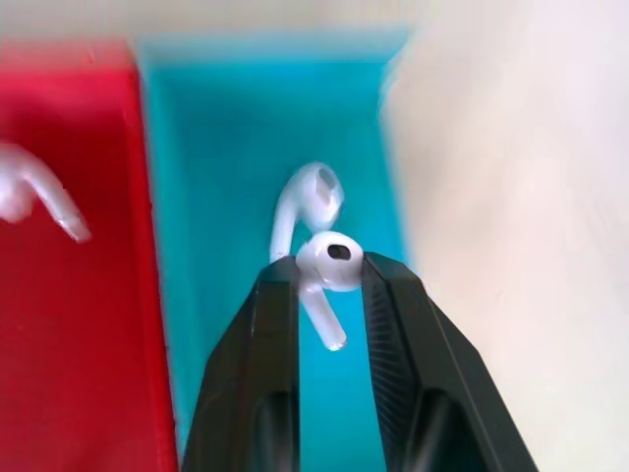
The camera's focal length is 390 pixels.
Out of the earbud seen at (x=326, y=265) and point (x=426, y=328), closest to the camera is point (x=426, y=328).
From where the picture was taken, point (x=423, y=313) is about 6.8 cm away.
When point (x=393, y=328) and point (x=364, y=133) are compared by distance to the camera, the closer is point (x=393, y=328).
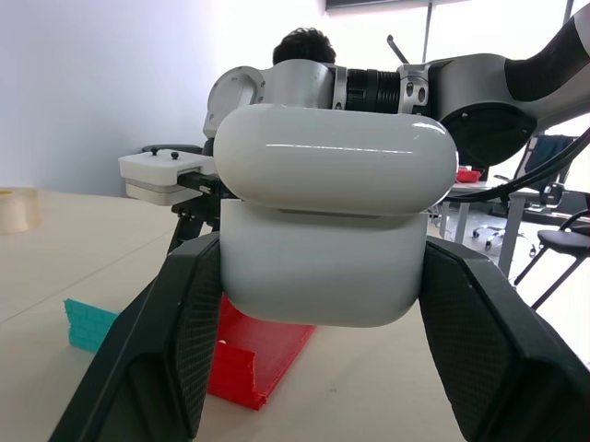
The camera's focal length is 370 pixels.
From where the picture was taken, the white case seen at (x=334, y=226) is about 8.5 cm away.
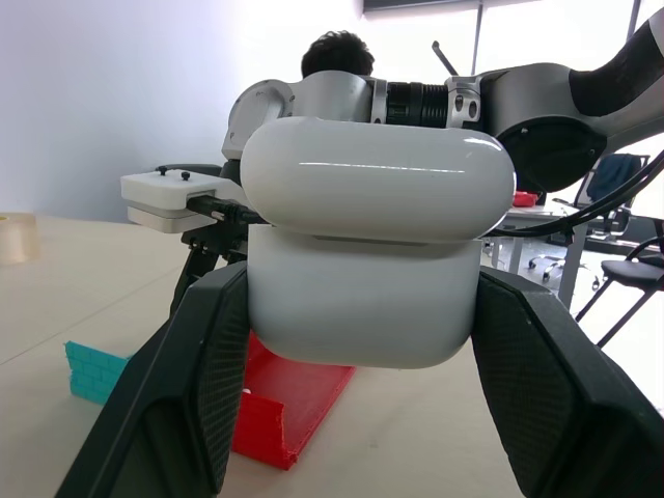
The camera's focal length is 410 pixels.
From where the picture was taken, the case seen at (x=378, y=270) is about 8.4 cm away.
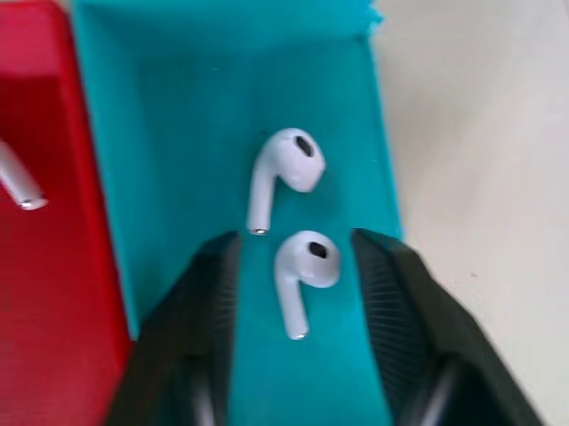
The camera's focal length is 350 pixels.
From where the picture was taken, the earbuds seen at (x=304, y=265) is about 10.8 cm away.
